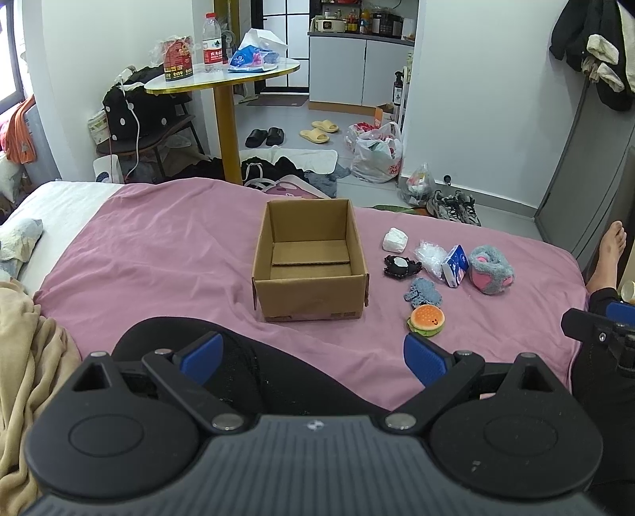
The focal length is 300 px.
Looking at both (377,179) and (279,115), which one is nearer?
(377,179)

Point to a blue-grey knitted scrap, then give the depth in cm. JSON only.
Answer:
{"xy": [424, 293], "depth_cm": 47.3}

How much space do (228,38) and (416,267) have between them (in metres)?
2.980

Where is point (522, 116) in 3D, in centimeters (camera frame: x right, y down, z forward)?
(107.2, -76.7, 109.0)

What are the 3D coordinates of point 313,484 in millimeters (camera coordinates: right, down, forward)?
(0, 39, 42)

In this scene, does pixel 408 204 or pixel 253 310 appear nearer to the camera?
pixel 253 310

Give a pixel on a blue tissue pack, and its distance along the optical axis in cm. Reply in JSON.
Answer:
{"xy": [455, 265], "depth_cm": 49.0}

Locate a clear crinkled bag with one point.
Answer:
[431, 256]

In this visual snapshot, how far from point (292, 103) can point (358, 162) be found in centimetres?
155.8

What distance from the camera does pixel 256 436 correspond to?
5.5cm

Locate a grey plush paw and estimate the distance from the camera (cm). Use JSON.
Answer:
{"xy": [491, 270], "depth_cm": 45.6}

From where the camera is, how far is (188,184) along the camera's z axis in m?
0.690

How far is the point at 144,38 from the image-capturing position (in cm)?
102.6

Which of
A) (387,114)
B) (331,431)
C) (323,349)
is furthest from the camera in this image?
(387,114)

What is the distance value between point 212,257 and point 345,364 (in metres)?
0.326

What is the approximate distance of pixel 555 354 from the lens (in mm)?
383

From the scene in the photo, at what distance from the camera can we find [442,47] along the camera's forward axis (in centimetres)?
101.0

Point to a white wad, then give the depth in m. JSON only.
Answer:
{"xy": [395, 239], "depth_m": 0.552}

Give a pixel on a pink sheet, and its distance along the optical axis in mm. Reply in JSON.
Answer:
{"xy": [159, 246], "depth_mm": 563}

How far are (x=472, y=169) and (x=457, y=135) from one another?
21.7 centimetres

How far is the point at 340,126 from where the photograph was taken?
2.158 meters

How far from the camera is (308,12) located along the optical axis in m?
2.124

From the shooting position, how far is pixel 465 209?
129.0 centimetres
